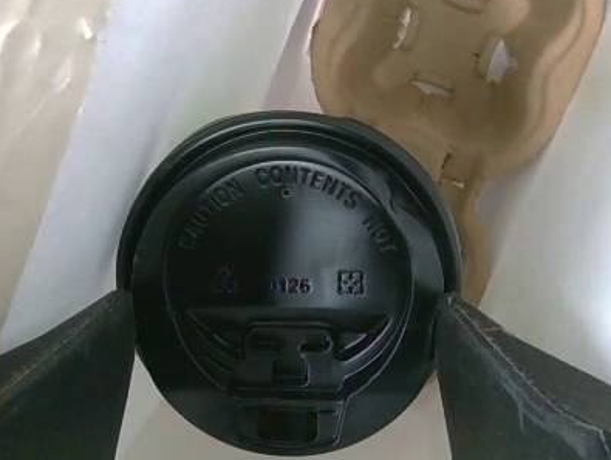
### How far is pixel <231, 191> to pixel <48, 380>, in inches?
2.5 inches

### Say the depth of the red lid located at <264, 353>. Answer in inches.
Not visible

### how far away is pixel <175, 355> from the camera in this shot
Answer in inches.
5.7 inches

### Camera distance of the black lid located at <285, 279>, in inches?
5.7 inches

